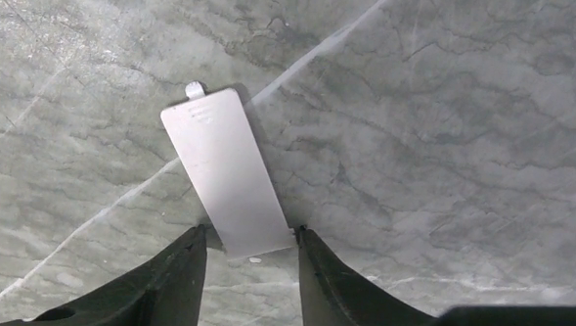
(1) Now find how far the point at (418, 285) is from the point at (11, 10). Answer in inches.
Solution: 6.4
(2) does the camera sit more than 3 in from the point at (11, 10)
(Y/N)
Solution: Y
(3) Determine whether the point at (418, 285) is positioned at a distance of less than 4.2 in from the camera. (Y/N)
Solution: N
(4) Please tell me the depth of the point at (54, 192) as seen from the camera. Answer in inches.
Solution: 5.5
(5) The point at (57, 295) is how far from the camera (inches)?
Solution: 6.4
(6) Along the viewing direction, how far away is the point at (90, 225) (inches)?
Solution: 5.8
